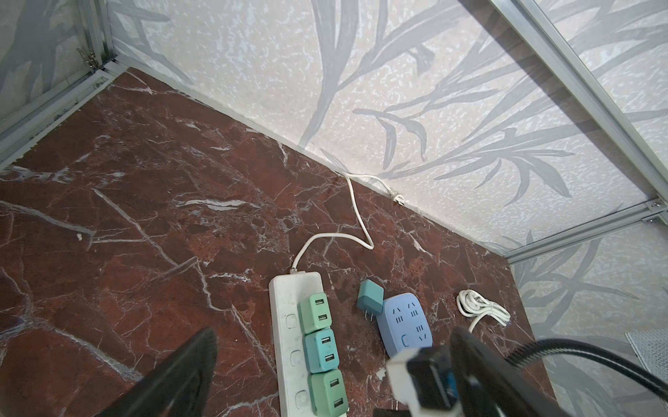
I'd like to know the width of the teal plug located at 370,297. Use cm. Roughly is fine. 5 centimeters
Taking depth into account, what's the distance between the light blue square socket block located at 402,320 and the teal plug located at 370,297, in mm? The distance is about 73 millimeters.
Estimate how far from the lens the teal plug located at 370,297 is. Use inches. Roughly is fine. 16 inches from the camera.
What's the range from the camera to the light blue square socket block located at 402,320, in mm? Around 423 millimeters.
